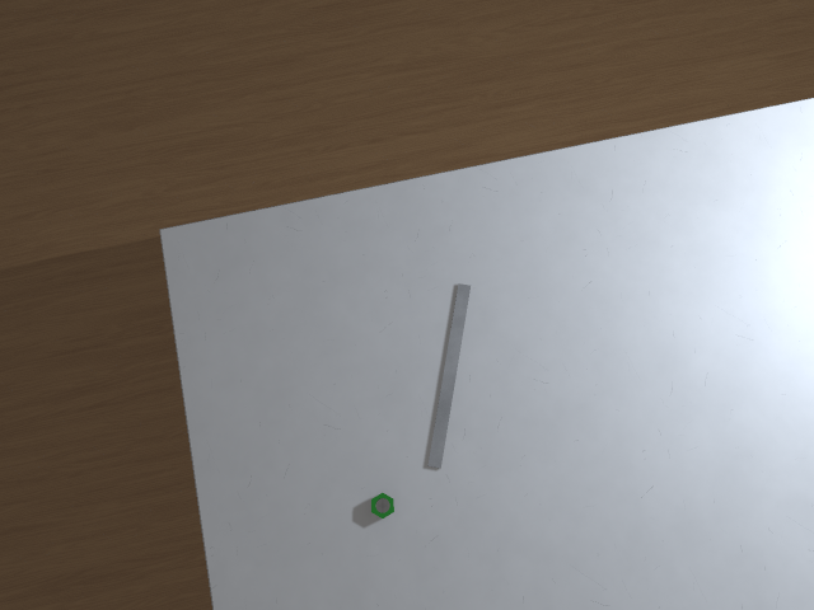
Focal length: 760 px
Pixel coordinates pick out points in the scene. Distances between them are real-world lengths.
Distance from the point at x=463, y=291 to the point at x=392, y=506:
27.6 cm
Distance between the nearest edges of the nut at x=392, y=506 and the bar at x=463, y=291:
5.5 cm
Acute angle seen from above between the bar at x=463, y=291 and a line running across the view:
80 deg
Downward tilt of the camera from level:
75 deg
